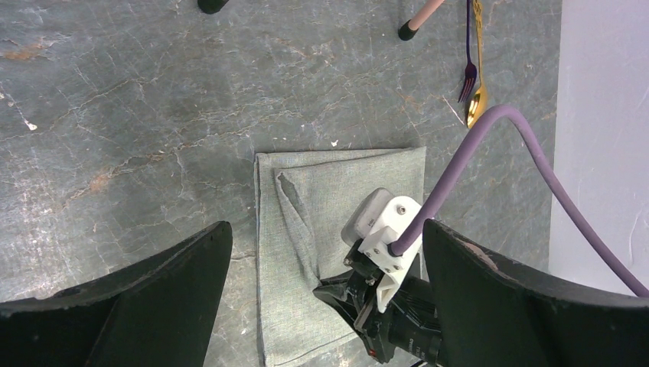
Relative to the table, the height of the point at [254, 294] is 0 millimetres.
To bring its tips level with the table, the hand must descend 197 millimetres.
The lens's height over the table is 318 millimetres.
